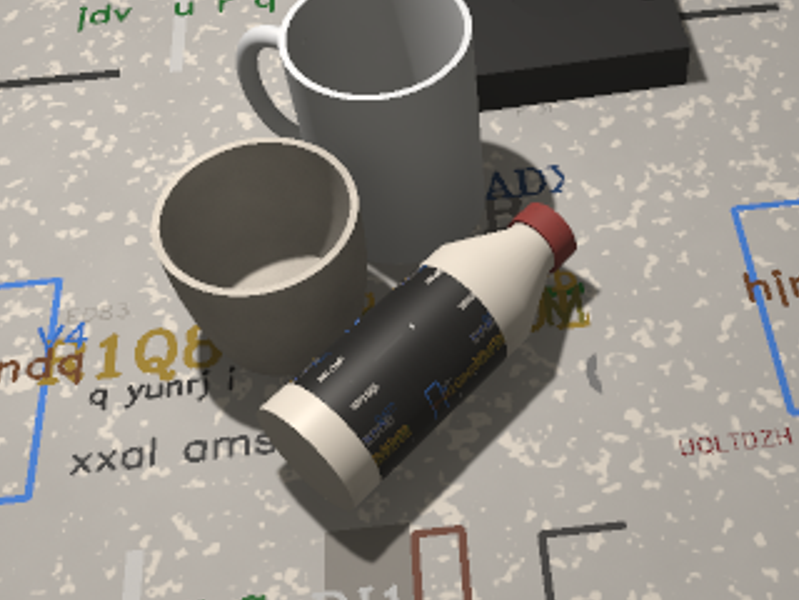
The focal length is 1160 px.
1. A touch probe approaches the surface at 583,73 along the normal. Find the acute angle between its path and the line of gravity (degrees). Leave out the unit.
88
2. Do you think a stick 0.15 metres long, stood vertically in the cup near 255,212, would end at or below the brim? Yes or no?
No.
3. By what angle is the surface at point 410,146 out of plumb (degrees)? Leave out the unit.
0
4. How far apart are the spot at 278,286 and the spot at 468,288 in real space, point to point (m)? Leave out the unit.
0.08
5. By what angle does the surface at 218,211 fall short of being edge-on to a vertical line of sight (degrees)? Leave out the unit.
4
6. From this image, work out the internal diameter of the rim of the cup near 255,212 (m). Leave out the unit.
0.08
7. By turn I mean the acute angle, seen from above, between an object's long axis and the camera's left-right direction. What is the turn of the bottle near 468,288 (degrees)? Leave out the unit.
46
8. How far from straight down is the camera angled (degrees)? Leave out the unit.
37
